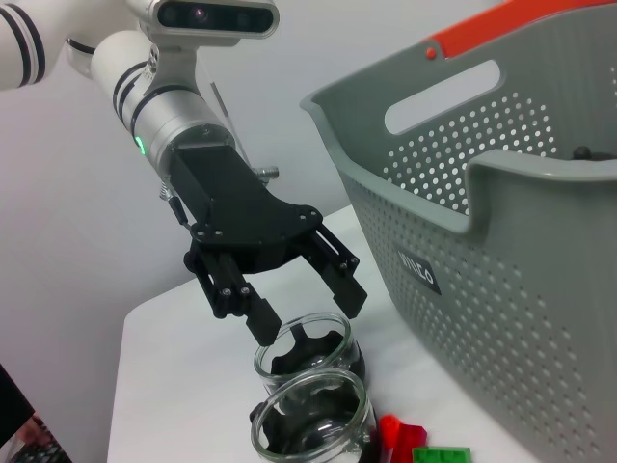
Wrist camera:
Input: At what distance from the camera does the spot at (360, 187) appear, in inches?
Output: 15.7 in
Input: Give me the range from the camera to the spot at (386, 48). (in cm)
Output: 72.7 cm
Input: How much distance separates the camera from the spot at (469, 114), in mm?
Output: 506 mm
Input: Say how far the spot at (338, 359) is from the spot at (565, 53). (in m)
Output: 0.312 m
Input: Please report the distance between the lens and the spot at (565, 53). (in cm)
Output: 48.5 cm
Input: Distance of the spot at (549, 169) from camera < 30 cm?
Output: Yes
